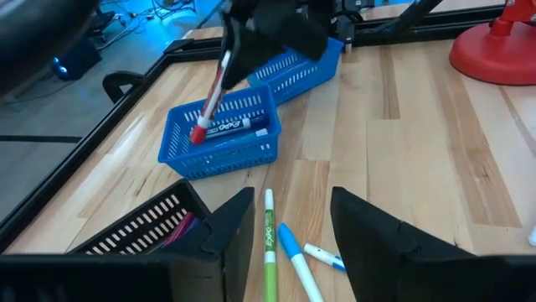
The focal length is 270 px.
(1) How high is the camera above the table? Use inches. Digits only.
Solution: 10.3
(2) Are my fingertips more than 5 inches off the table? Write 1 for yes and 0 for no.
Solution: 1.
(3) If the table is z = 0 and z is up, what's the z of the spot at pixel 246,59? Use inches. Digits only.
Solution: 5.4
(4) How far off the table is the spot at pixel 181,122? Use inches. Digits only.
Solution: 1.5
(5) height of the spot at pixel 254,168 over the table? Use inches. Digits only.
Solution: 0.0
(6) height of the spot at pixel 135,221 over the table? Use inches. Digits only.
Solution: 1.7
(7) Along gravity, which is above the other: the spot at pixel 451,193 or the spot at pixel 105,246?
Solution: spot at pixel 105,246
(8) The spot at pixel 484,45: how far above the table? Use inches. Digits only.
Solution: 1.0
